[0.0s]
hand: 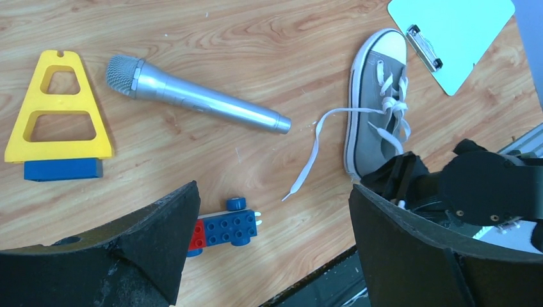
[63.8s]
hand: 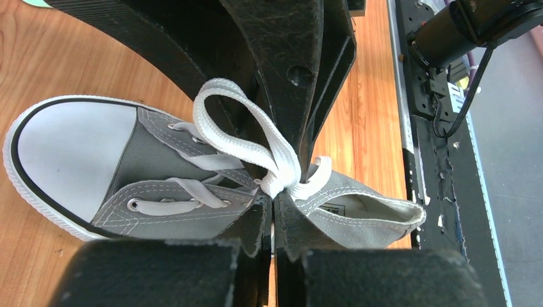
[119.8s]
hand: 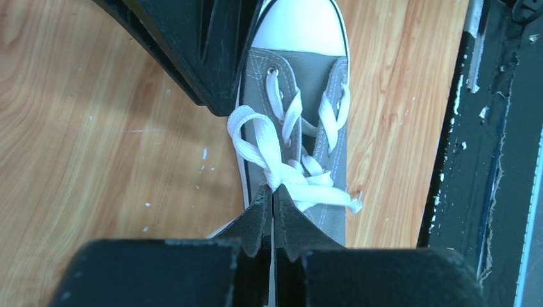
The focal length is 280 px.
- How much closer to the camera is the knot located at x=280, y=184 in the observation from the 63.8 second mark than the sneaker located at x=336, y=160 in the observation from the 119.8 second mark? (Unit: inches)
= 2.3
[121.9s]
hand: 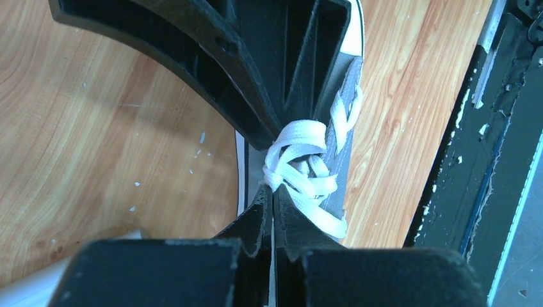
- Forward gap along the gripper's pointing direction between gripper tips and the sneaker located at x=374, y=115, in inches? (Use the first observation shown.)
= 9.8
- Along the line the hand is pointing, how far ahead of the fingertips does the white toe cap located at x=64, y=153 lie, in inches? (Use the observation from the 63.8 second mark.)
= 0.4
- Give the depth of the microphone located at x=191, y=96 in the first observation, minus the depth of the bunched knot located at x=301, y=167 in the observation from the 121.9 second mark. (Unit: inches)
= 7.3
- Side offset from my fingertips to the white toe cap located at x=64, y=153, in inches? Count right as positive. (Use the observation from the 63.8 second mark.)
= -4.3
